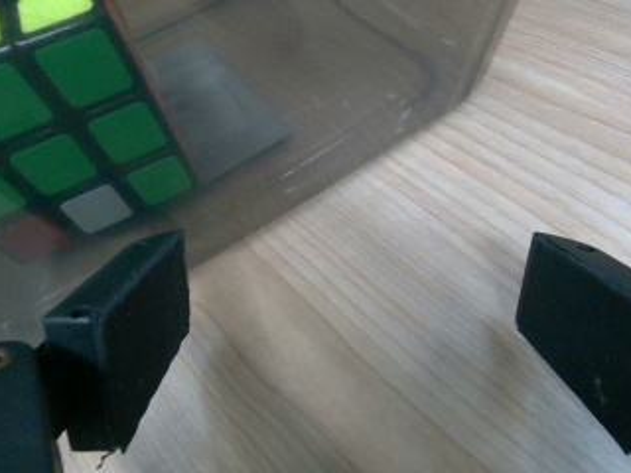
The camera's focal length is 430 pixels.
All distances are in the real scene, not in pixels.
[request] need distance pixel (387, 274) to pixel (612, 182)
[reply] 0.075 metres
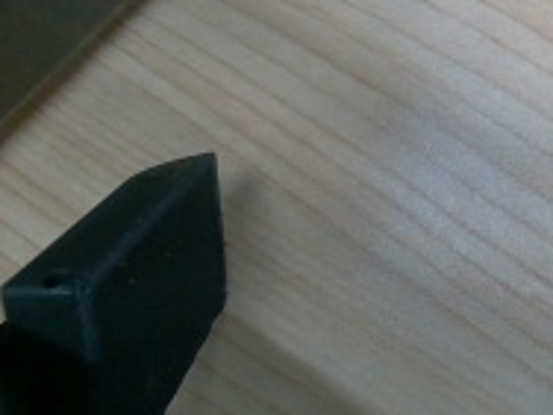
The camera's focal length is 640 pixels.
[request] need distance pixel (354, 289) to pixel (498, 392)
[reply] 0.027 metres
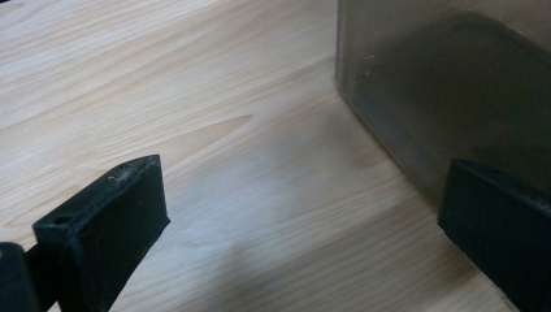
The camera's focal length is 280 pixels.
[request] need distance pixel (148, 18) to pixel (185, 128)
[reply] 0.107 metres
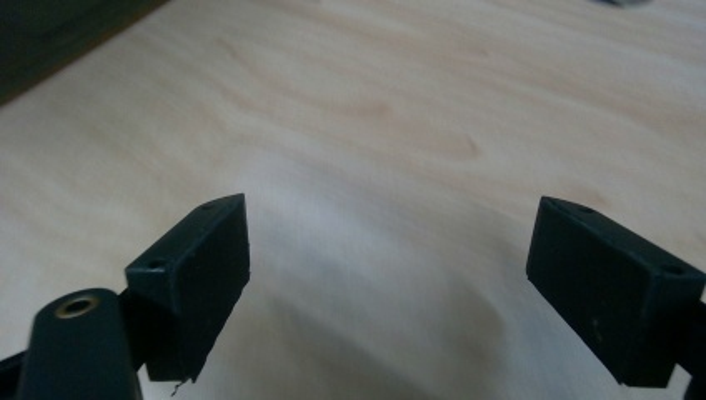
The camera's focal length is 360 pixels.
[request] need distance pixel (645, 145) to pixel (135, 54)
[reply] 0.236 metres
